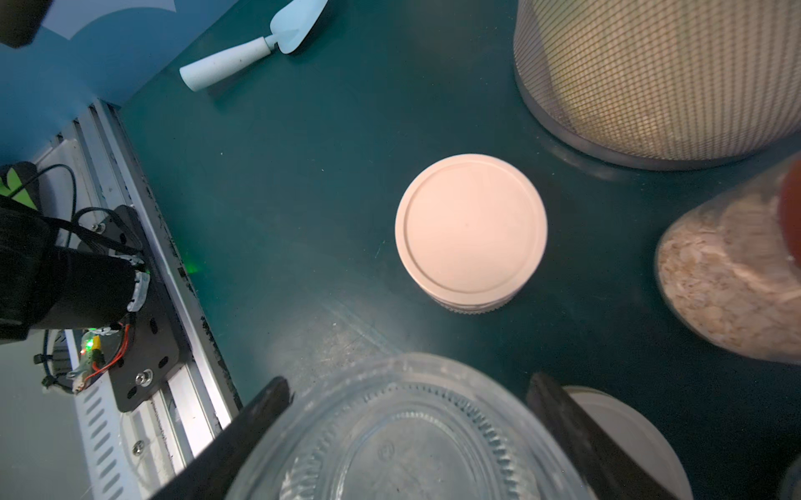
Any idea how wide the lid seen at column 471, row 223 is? Around 79 mm
